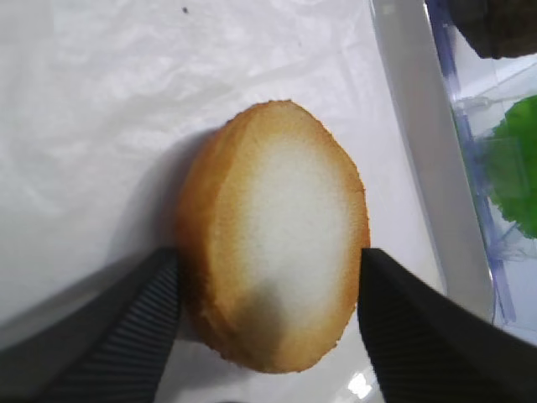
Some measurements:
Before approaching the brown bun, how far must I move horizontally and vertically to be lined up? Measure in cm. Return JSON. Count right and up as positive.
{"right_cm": 0.0, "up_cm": 0.4}
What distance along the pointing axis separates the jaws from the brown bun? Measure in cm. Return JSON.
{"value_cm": 2.2}
